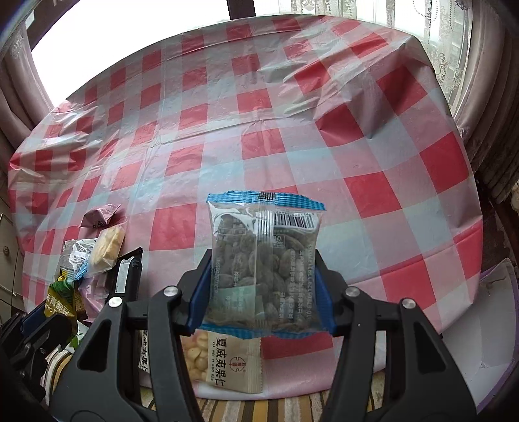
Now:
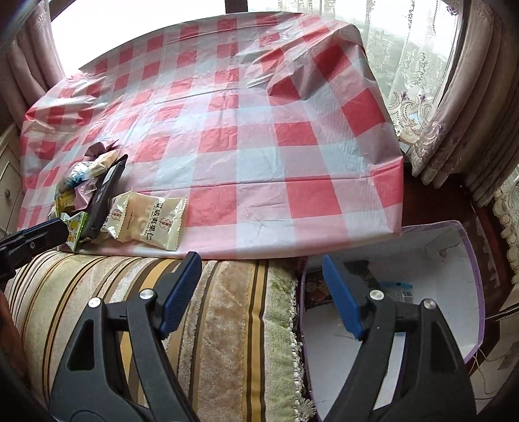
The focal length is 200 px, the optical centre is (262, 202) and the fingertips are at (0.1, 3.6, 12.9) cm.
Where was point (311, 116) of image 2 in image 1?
[383, 163]
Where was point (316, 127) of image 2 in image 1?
[393, 181]
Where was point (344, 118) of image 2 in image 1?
[424, 168]
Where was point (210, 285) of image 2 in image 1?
out of view
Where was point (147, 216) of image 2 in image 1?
[204, 350]
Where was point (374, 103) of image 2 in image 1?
[459, 152]
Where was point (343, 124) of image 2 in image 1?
[424, 177]
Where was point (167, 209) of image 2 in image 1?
[235, 346]
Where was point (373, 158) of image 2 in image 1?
[456, 221]
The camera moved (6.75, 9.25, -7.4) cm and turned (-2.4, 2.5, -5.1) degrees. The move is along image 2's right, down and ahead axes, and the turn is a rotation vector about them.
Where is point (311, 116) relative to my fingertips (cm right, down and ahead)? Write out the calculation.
Match in image 1: (383, 163)
Lens distortion: too large to triangulate
Estimated depth ≈ 29.2 cm
Right of the camera ≈ 7.7 cm
Down from the camera ≈ -13.7 cm
Offset = (right, down, depth) - fingertips = (7.7, -13.7, 29.2) - (0.1, 3.6, 12.9) = (7.6, -17.3, 16.3) cm
Between the fingers? no
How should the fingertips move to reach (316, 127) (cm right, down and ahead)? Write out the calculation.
Match in image 1: (393, 181)
Lens distortion: too large to triangulate
Estimated depth ≈ 28.1 cm
Right of the camera ≈ 8.2 cm
Down from the camera ≈ -11.3 cm
Offset = (right, down, depth) - fingertips = (8.2, -11.3, 28.1) - (0.1, 3.6, 12.9) = (8.1, -14.9, 15.2) cm
Between the fingers? no
